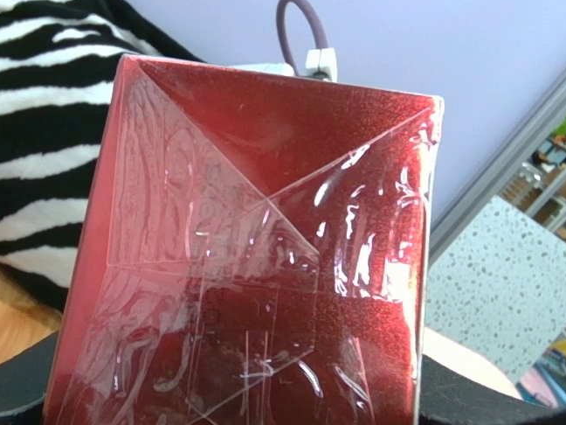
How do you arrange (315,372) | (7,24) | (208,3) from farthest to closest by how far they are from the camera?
(208,3)
(7,24)
(315,372)

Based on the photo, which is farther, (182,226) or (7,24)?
(7,24)

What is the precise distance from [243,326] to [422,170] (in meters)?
0.036

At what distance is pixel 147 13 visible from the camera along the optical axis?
0.716 metres

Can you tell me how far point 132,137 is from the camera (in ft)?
0.282

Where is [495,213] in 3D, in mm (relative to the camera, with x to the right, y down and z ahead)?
(854, 5, 2384)

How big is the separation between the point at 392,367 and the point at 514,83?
30.90 inches

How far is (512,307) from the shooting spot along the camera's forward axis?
98.80 inches

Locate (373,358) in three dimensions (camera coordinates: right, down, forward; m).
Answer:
(0.012, 0.020, 0.079)

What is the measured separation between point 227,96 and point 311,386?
45mm

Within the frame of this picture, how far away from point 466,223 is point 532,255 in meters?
1.765

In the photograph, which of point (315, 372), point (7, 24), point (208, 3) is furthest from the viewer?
point (208, 3)

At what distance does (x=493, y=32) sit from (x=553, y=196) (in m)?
4.324

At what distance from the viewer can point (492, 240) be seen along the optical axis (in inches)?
95.07

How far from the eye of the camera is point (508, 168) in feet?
2.691

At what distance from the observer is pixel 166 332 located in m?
0.078

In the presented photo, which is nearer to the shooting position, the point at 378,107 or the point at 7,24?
the point at 378,107

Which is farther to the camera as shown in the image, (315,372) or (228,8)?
(228,8)

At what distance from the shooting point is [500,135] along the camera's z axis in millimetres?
810

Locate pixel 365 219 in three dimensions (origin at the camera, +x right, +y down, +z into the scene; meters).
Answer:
(0.012, 0.001, 0.085)

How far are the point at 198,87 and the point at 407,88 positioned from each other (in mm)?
723

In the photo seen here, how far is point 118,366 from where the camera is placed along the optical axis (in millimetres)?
75

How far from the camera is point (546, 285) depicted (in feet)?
8.160
